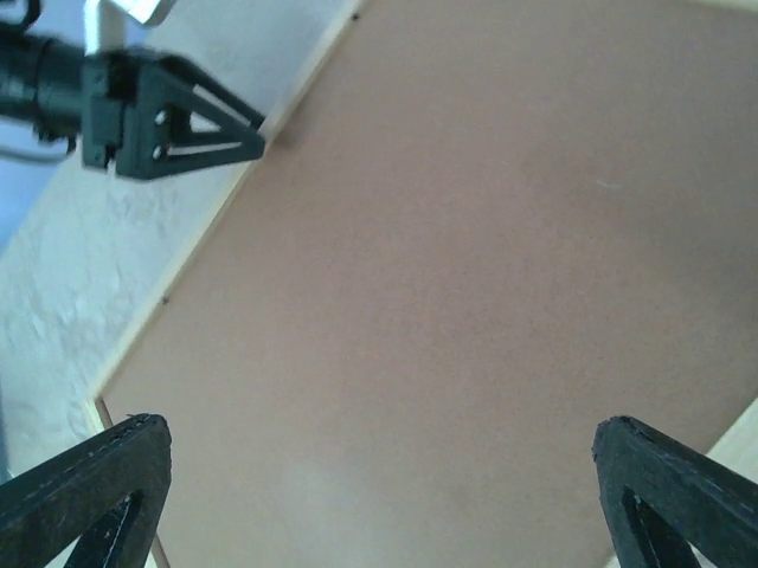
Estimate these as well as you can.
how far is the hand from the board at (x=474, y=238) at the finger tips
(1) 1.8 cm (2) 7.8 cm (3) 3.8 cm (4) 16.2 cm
(4) 16.2 cm
